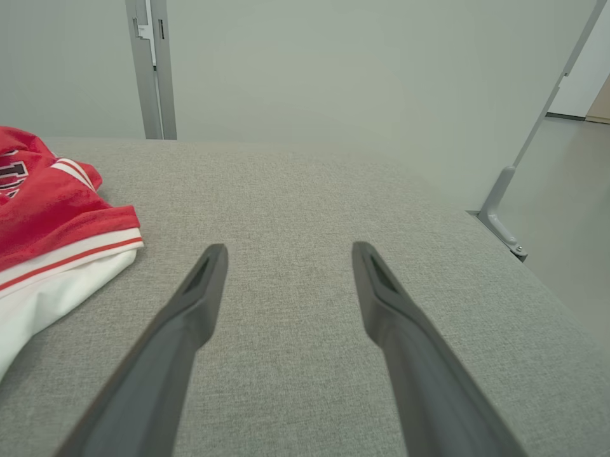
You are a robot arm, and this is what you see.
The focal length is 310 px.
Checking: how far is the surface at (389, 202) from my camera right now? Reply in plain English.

Depth: 38.8 centimeters.

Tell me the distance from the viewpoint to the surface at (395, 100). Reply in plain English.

About 78.7 centimeters.

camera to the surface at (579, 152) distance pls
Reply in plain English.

Around 274.9 centimeters.

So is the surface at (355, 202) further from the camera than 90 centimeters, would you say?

no

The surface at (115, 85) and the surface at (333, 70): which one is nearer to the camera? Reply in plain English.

Pretty sure it's the surface at (115, 85).

